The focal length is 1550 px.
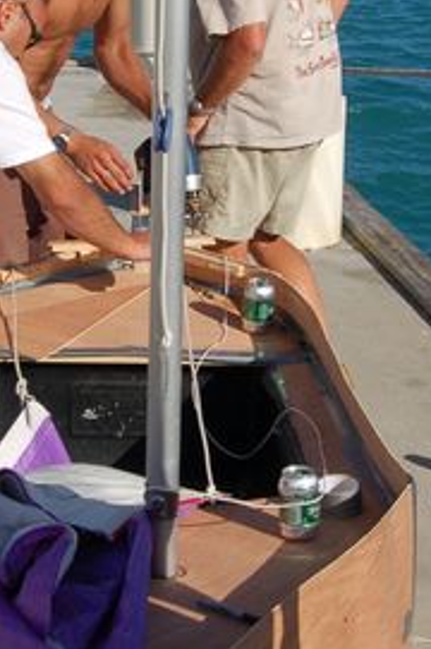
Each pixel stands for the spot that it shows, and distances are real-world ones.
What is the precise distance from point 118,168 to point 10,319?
0.52 meters

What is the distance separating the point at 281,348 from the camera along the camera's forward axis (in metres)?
3.70

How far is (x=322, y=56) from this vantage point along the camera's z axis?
17.2ft

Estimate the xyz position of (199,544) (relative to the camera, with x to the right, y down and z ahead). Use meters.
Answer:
(-0.03, 0.40, 2.84)

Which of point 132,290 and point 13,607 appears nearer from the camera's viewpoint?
point 13,607

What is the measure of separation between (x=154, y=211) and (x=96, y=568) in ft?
1.96

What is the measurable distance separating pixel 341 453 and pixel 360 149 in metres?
15.4

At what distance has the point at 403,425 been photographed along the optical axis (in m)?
5.24

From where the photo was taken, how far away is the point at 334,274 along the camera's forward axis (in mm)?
7108

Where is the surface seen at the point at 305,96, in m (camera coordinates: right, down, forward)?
(0.30, -0.75, 5.20)

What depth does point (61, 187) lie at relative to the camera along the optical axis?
3582 millimetres

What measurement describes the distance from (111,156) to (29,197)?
26.7 inches

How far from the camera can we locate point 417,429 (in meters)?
5.21

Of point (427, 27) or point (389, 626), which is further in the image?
point (427, 27)

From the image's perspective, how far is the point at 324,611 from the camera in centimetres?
244

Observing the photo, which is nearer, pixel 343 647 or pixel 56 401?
pixel 343 647

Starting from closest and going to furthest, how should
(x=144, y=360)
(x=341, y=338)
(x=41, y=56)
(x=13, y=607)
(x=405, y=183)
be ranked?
(x=13, y=607)
(x=144, y=360)
(x=41, y=56)
(x=341, y=338)
(x=405, y=183)

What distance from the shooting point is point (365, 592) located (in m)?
2.54

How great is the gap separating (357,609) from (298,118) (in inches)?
114

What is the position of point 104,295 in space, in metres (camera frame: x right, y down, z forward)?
(-0.29, -0.07, 3.99)

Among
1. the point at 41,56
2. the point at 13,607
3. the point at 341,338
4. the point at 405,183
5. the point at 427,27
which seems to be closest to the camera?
the point at 13,607

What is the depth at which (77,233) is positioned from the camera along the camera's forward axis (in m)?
3.71

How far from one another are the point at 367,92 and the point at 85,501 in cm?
1899
